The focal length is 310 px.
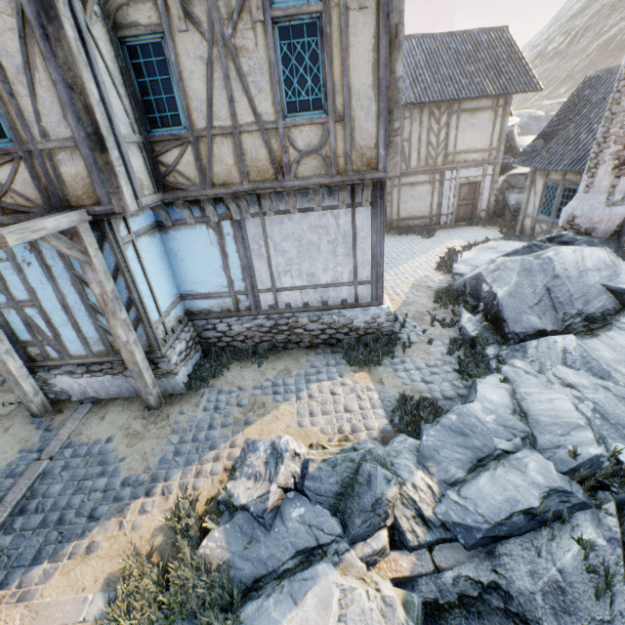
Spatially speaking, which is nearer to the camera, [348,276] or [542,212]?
[348,276]

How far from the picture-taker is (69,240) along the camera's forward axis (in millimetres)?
4734

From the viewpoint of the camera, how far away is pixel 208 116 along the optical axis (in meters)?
5.40

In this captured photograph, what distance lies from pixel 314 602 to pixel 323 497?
110 centimetres

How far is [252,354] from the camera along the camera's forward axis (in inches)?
315

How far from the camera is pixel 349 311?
7723 millimetres

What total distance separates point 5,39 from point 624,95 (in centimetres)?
1306

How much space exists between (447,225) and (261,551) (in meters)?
17.3

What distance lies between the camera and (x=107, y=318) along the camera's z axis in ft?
18.5

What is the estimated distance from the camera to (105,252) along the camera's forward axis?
560cm

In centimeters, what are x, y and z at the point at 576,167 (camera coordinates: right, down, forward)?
(904, -496, 1070)

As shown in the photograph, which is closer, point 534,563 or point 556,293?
point 534,563

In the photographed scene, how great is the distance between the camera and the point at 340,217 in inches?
267

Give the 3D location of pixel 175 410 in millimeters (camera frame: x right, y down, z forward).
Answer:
(-2914, 2084, 6637)

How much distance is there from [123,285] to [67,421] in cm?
328

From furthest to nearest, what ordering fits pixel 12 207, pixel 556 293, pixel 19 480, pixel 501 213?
pixel 501 213
pixel 556 293
pixel 19 480
pixel 12 207

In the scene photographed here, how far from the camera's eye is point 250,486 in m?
4.48

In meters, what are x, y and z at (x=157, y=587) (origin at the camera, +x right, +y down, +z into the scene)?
(-1.88, 3.33, 3.79)

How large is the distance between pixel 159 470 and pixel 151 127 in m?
5.99

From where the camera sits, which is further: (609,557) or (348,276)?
(348,276)

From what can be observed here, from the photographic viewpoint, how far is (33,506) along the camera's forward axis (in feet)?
16.5

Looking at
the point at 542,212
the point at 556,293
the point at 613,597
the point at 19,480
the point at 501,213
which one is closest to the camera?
the point at 613,597

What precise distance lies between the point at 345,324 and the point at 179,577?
5555 mm
